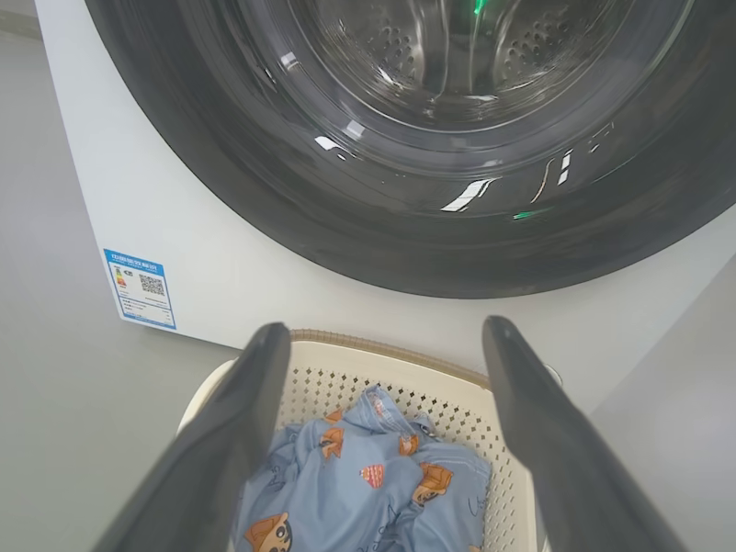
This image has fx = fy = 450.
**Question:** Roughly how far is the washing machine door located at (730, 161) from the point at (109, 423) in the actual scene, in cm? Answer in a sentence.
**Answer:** The Euclidean distance from the washing machine door located at (730, 161) to the point at (109, 423) measures 61.1 cm.

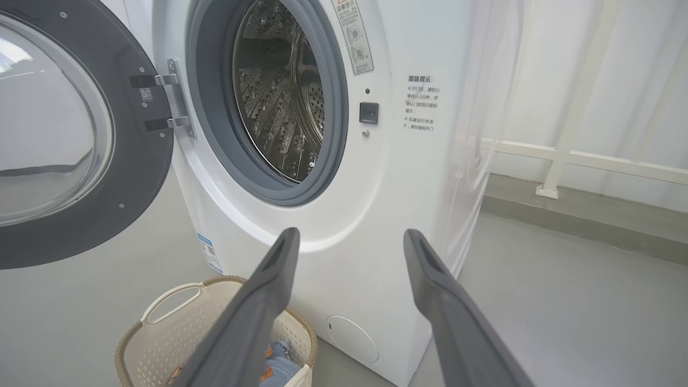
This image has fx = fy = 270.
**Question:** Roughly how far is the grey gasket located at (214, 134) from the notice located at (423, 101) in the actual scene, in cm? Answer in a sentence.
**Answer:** The Euclidean distance from the grey gasket located at (214, 134) to the notice located at (423, 101) measures 40.4 cm.

